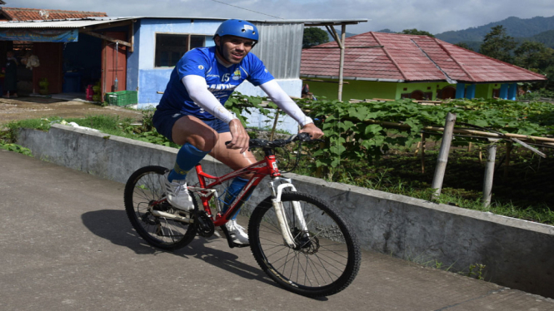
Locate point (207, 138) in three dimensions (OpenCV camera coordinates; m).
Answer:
(-0.50, -0.12, 4.01)

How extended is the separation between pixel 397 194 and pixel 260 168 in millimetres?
1516

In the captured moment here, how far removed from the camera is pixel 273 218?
3879 millimetres

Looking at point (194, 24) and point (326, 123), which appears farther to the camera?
point (194, 24)

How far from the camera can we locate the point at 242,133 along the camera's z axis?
11.1ft

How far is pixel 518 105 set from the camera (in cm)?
1147

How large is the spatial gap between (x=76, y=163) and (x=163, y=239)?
12.3 ft

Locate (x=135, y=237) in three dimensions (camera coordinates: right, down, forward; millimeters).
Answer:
(-1234, 715, 4875)

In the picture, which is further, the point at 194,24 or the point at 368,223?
the point at 194,24

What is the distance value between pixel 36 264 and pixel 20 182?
3057 mm

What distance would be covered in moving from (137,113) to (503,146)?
10.4m

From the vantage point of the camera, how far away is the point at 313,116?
6504 mm

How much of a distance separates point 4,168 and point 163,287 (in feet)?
15.8

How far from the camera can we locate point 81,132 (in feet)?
25.5

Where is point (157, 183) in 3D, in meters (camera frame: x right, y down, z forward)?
(-0.97, 0.23, 4.54)

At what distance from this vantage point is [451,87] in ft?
111

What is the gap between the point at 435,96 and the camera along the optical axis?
32.5 metres

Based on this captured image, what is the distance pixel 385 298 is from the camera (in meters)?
3.80

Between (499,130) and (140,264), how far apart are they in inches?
158

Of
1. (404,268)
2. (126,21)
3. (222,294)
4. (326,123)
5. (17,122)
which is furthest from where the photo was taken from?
(126,21)

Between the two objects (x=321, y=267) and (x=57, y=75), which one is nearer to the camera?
(x=321, y=267)

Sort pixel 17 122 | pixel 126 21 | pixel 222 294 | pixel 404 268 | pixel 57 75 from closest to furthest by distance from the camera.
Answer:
pixel 222 294 < pixel 404 268 < pixel 17 122 < pixel 126 21 < pixel 57 75

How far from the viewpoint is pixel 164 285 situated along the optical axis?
12.4ft
